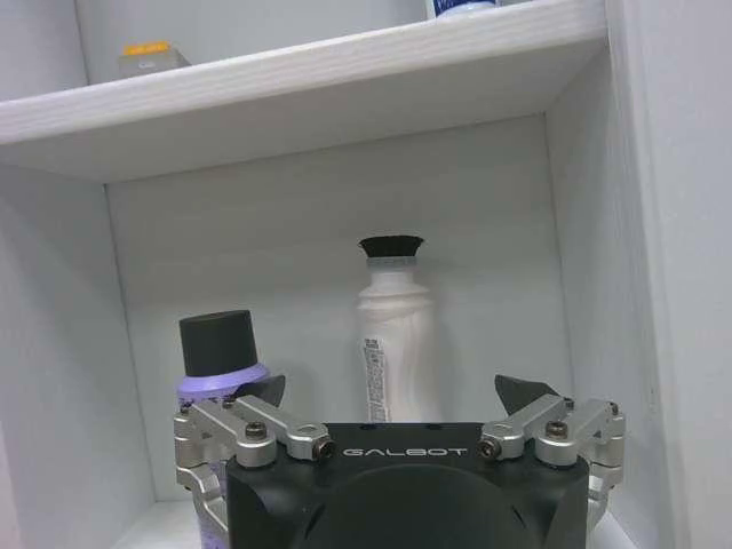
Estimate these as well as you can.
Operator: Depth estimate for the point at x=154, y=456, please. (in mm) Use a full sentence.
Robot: The depth at the point at x=154, y=456 is 288 mm.
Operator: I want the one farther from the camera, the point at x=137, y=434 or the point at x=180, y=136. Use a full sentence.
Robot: Between the point at x=137, y=434 and the point at x=180, y=136, the object deeper in the scene is the point at x=137, y=434.
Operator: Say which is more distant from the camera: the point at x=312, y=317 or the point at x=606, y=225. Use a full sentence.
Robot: Looking at the point at x=312, y=317 and the point at x=606, y=225, the one further back is the point at x=312, y=317.
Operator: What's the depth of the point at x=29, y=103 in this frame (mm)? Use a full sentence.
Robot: The camera is separated from the point at x=29, y=103 by 184 mm.
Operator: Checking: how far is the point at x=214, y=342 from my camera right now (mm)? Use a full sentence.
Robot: The estimated depth of the point at x=214, y=342 from the camera is 207 mm.
